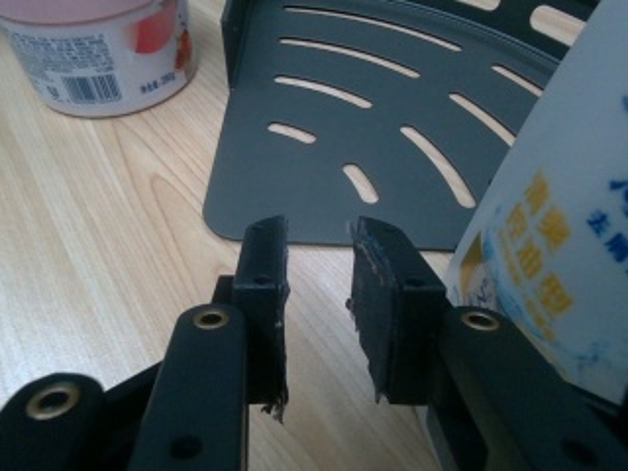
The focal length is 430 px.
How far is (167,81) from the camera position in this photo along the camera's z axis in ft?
0.708

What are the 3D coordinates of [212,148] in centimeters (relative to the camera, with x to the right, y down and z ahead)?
(-4.9, -4.2, 20.3)

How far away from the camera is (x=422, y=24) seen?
275 millimetres

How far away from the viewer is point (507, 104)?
0.232 metres

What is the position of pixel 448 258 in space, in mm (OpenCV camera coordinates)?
(52, 9, 172)

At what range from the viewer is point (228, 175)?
0.627 feet

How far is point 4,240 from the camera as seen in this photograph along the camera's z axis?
16.6 centimetres

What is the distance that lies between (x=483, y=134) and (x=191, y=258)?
0.153m

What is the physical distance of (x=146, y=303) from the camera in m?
0.153

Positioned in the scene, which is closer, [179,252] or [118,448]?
[118,448]

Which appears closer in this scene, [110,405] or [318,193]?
[110,405]

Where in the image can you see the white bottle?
(593, 207)

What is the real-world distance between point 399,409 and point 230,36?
18.9 centimetres

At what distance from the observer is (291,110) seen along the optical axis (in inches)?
8.66

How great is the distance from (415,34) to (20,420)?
0.283 meters

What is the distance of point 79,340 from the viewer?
0.143m

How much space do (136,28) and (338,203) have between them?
0.395 feet

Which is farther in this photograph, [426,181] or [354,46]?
[354,46]
